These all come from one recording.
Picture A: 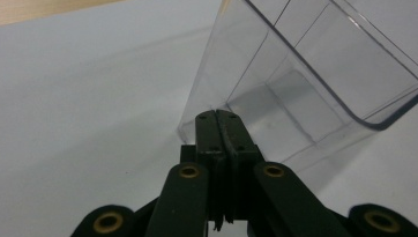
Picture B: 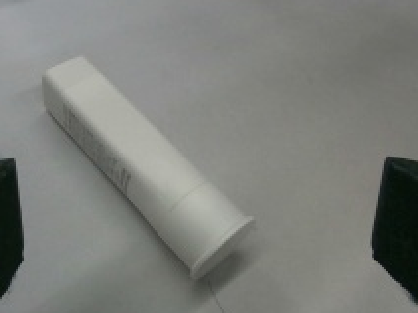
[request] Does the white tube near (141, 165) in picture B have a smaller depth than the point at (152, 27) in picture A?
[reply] Yes.
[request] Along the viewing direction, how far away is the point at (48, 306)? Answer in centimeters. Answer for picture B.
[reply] About 12.2cm.
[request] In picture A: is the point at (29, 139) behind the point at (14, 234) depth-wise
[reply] Yes.
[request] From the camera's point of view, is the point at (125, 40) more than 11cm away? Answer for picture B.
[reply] Yes.
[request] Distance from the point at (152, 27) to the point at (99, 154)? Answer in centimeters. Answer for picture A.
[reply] About 11.5cm.
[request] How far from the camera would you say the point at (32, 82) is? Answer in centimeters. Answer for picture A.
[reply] About 15.0cm.
